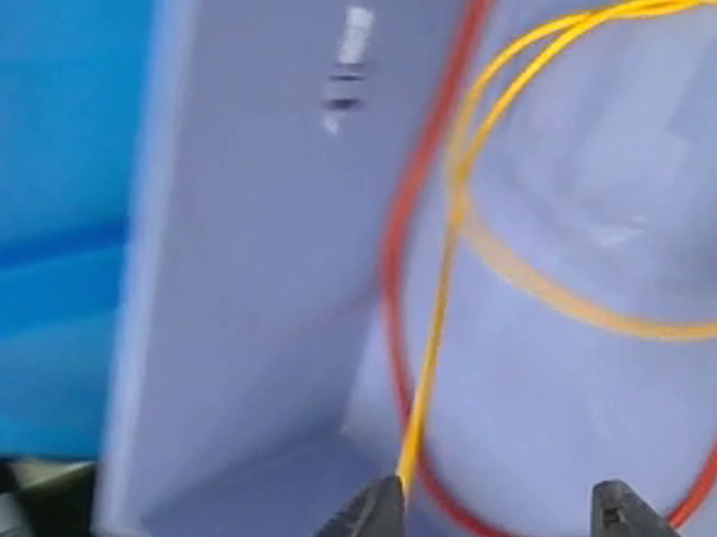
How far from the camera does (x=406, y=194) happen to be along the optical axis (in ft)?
0.768

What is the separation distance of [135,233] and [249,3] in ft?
0.185

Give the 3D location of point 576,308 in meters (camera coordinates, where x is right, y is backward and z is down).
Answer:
(0.048, -0.207, 0.009)

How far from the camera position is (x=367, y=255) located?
24.5 cm

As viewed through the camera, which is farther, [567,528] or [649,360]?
[567,528]

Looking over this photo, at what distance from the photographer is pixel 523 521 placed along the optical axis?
0.757ft

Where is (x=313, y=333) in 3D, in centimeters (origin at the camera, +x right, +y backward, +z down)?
(-1.1, -24.3, 1.7)

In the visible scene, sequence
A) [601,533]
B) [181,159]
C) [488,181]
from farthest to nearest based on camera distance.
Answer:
[488,181] > [181,159] > [601,533]

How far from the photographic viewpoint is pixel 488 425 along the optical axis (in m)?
0.233

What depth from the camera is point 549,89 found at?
0.200 m

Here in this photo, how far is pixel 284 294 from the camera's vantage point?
0.229 metres

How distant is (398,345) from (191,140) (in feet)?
0.276

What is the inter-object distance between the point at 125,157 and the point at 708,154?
0.113m

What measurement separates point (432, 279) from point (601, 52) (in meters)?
0.071

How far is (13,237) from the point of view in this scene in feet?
0.624

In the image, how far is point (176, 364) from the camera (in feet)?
0.707

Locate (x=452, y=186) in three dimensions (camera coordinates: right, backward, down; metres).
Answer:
(0.022, -0.225, -0.019)

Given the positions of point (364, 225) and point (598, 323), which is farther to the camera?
point (364, 225)

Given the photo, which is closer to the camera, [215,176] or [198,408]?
[215,176]

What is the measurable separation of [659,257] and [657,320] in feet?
0.044

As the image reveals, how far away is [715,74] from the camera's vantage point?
173mm

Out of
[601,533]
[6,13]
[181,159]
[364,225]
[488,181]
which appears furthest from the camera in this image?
[364,225]
